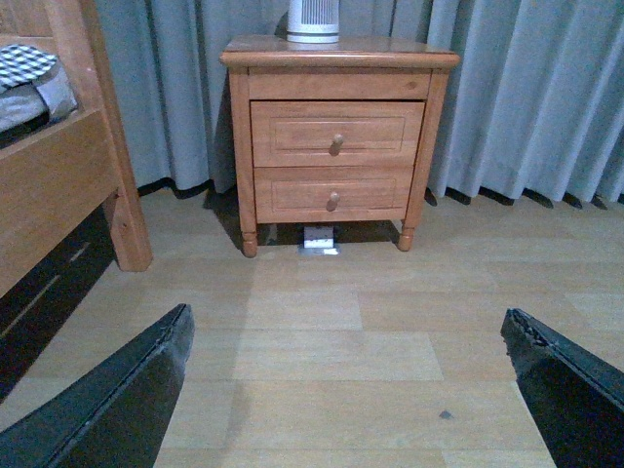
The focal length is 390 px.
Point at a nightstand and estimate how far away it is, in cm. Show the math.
Pixel: (336, 121)
Opposite edges: (235, 146), (433, 146)
Span in pixels = 433 - 235 = 198 px
Actual span: about 44.1 cm
Distance from the camera = focal length * actual span / span in pixels = 390 * 44.1 / 198 = 86.9 cm
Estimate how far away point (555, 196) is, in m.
1.241
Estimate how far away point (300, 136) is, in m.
0.856
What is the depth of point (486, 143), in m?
1.147
